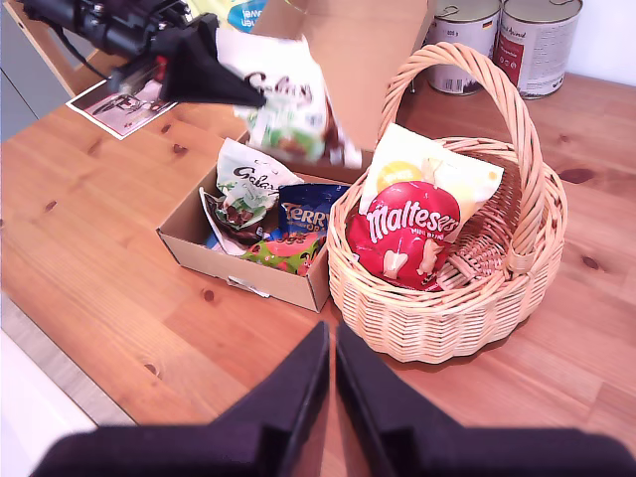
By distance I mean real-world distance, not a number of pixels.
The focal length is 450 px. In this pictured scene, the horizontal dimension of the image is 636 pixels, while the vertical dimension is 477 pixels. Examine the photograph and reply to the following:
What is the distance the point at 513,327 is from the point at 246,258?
0.936ft

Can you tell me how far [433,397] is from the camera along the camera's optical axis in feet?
1.361

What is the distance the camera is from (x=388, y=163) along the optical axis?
41.8 cm

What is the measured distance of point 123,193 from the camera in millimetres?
677

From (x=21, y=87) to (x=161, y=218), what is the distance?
1.758m

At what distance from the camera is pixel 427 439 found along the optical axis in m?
0.055

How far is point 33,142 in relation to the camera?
2.647ft

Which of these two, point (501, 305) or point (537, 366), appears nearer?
point (501, 305)

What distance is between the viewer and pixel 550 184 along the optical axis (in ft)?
1.318

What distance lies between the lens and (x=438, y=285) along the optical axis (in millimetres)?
470

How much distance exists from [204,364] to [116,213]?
0.982 feet

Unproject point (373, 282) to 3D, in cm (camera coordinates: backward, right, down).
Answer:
(-36.4, 3.9, 3.4)

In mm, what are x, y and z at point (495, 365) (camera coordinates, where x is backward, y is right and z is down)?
(-426, 161, 117)

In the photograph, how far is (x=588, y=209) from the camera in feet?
1.732

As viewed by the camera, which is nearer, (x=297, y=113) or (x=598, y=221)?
(x=297, y=113)

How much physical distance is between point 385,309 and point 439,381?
113 millimetres

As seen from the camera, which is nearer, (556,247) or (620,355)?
(556,247)
